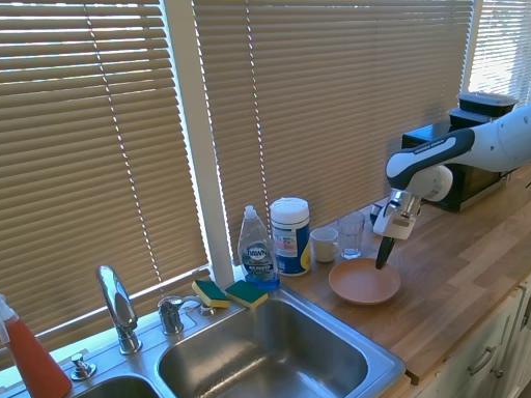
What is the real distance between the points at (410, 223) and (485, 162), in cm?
37.9
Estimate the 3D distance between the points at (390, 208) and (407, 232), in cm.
16.0
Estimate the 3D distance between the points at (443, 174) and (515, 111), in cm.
24.9
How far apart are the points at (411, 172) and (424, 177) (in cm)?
5.2
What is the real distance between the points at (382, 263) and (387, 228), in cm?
12.8
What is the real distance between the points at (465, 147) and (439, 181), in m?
0.166
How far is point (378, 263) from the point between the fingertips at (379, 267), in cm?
1.5
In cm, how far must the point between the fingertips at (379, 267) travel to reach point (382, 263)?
2.1
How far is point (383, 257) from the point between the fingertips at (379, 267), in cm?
3.7
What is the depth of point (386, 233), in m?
1.106
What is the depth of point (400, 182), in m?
1.006
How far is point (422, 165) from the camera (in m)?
0.952
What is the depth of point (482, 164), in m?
0.884
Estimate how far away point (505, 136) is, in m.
0.818
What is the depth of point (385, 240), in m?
1.168
